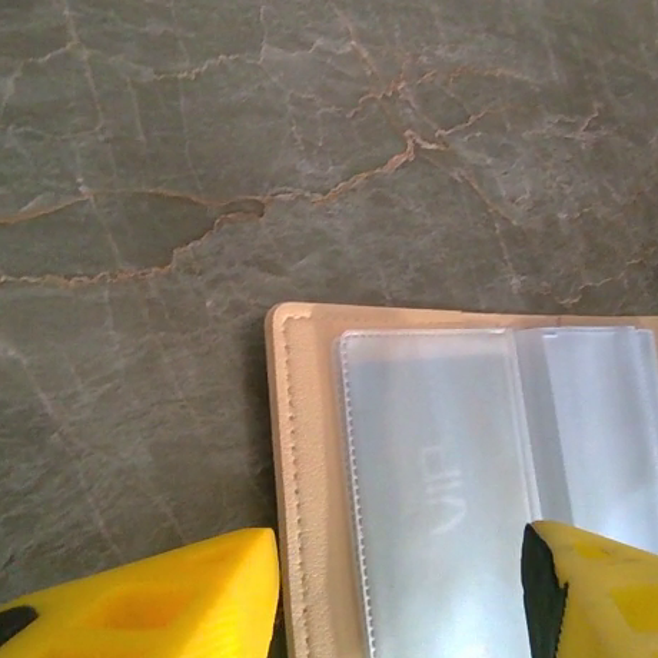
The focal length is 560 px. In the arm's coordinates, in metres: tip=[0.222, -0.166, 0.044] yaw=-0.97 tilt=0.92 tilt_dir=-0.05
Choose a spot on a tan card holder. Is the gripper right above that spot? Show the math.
Tan card holder: pixel (326, 640)
Going straight down, the gripper lands at: (314, 539)
Offset right in the picture ≈ 0.004 m
Offset up in the picture ≈ -0.019 m
Picture right, in the arm's axes = (cos(yaw), sin(yaw)) = (cos(-0.97), sin(-0.97)) = (0.565, -0.825)
Picture up, in the arm's axes = (-sin(yaw), cos(yaw)) = (0.825, 0.565)
Move = offset right × picture right + offset up × picture up = 0.004 × (0.565, -0.825) + (-0.019) × (0.825, 0.565) = (-0.013, -0.014) m
Target = tip + move = (0.222, -0.166) + (-0.013, -0.014) = (0.209, -0.180) m
Distance to move = √((-0.013)² + (-0.014)²) = 0.019 m
Lined up (within 0.02 m)? 0.019 < 0.02, so yes
